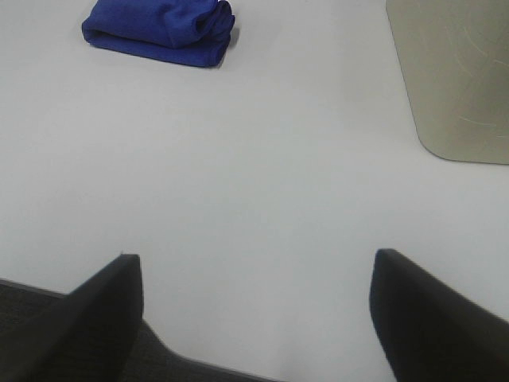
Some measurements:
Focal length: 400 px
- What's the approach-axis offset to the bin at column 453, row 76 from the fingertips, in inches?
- Around 9.7 in to go.
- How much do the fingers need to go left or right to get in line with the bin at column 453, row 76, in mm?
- 175 mm right to line up with the bin at column 453, row 76.
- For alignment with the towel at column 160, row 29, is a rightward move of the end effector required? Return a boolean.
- false
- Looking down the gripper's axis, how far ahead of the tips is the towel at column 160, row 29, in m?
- About 0.409 m along the axis.
